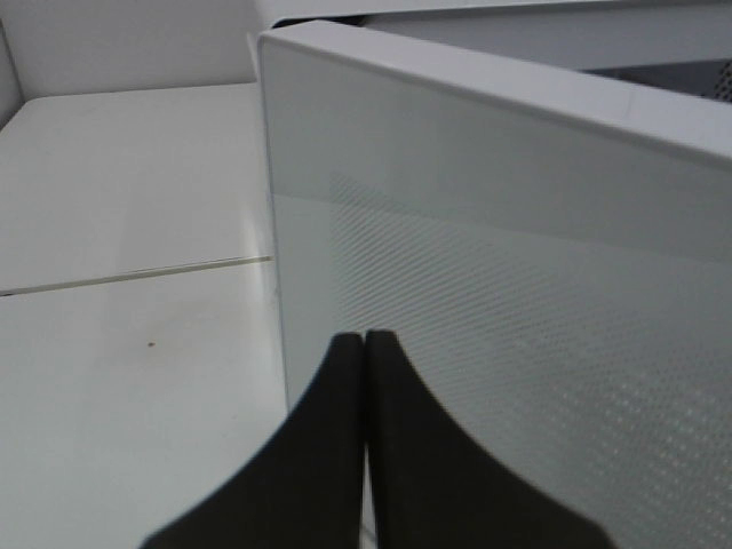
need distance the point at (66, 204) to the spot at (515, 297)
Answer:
65.1 cm
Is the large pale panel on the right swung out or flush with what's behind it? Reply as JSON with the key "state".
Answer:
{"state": "swung out"}
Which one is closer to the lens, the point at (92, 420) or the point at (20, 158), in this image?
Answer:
the point at (92, 420)
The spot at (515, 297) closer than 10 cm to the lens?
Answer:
no
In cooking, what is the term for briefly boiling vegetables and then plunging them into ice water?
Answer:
Blanching
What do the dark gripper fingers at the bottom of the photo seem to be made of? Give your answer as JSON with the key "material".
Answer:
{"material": "plastic or rubber"}
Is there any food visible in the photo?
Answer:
No, none is visible.
